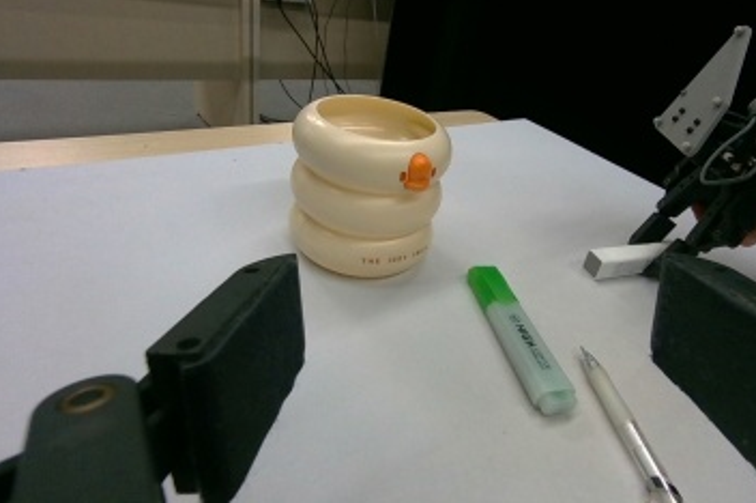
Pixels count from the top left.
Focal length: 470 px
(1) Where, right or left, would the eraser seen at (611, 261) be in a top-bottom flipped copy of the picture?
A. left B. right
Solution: B
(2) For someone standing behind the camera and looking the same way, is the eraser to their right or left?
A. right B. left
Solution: A
